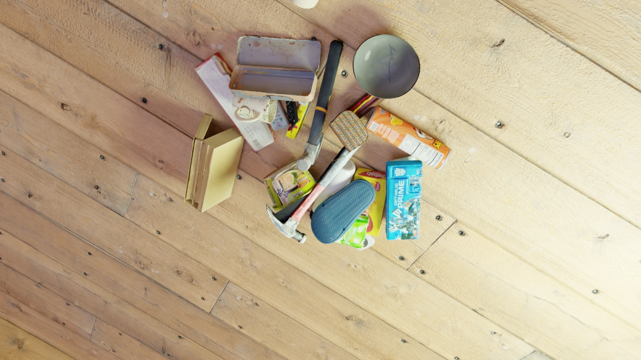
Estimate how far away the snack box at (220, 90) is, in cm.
123.2
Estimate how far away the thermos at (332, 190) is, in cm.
129.2
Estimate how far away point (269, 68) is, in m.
1.08
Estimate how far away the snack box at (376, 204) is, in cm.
128.3
